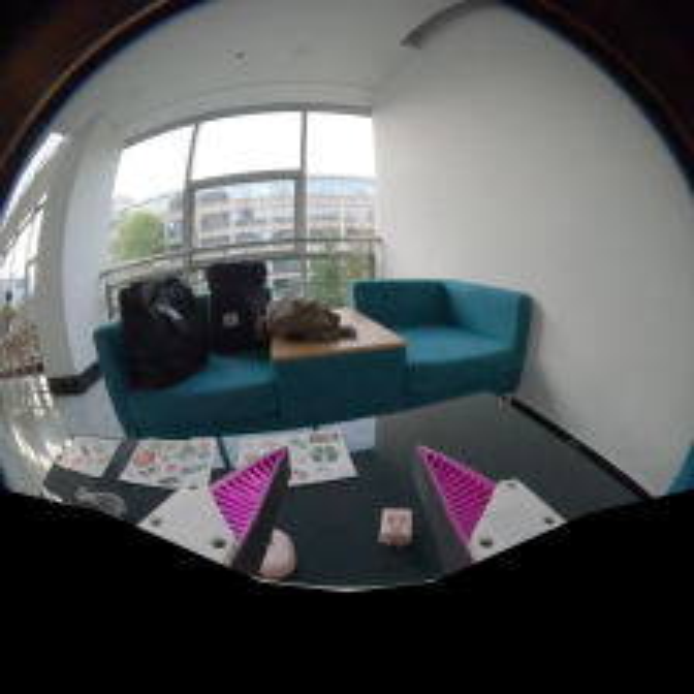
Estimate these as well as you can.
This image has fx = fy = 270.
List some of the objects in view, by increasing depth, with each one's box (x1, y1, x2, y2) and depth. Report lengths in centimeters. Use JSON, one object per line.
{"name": "pink computer mouse", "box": [260, 530, 297, 579], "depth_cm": 23.3}
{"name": "pink cube", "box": [378, 508, 412, 545], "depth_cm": 29.0}
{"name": "sticker sheet", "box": [121, 437, 217, 490], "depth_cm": 39.9}
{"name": "sticker sheet", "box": [239, 431, 356, 486], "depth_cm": 46.5}
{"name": "black bag", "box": [118, 279, 208, 387], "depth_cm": 75.9}
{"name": "brown cloth jacket", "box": [266, 294, 356, 341], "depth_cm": 91.8}
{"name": "black bag", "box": [208, 260, 266, 353], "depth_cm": 116.9}
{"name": "teal sofa", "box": [93, 279, 530, 437], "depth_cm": 132.3}

